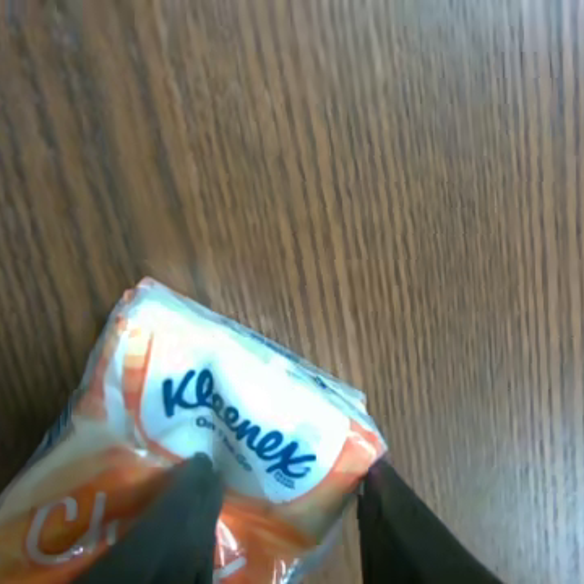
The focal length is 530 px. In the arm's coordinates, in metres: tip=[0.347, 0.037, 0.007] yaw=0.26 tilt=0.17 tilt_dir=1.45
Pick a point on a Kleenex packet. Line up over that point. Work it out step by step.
Kleenex packet: at (234, 425)
Going straight down, the gripper lands at: (284, 483)
Gap right in the picture ≈ -0.009 m
Gap up in the picture ≈ 0.015 m
Picture right, in the arm's axes = (cos(yaw), sin(yaw)) = (cos(0.26), sin(0.26)) = (0.966, 0.257)
Picture up, in the arm's axes = (-sin(yaw), cos(yaw)) = (-0.257, 0.966)
Move = gap right × picture right + gap up × picture up = -0.009 × (0.966, 0.257) + 0.015 × (-0.257, 0.966) = (-0.013, 0.012) m
Target = tip + move = (0.347, 0.037) + (-0.013, 0.012) = (0.334, 0.049) m
Length of the move = √((-0.013)² + 0.012²) = 0.018 m
Lined up before moving (within 0.02 m)? 0.018 < 0.02, so yes
